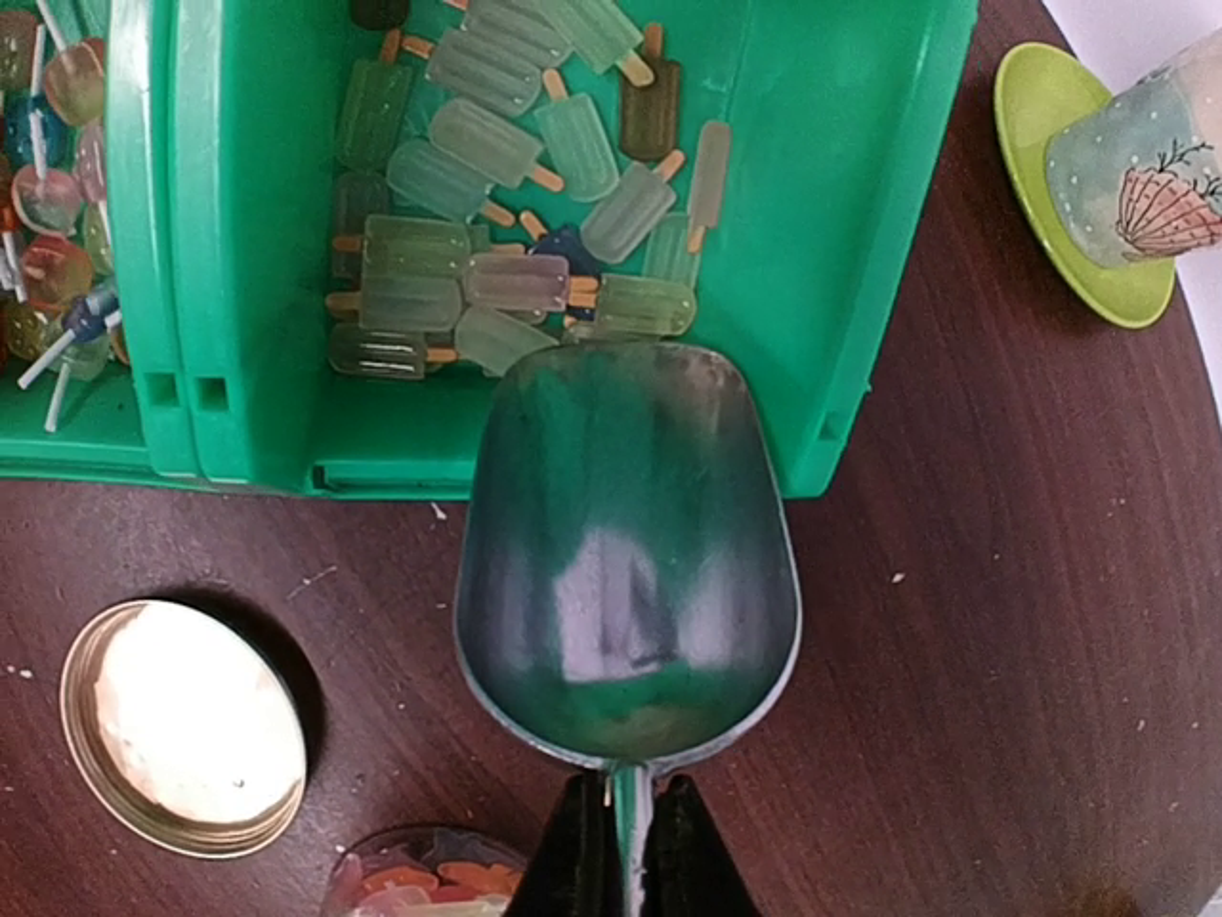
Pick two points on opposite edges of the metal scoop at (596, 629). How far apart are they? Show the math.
Actual size: about 5.5 cm
Opposite edges: (457, 629), (799, 629)
Size in the image = 799 - 457 = 342 px
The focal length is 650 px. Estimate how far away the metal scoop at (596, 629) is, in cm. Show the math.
Distance = focal length * actual size / size in the image = 650 * 5.5 / 342 = 10.5 cm
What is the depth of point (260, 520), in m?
0.168
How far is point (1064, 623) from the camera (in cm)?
24.1
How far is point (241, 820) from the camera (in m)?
0.157
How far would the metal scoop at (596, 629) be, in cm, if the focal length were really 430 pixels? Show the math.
Distance = focal length * actual size / size in the image = 430 * 5.5 / 342 = 6.9 cm
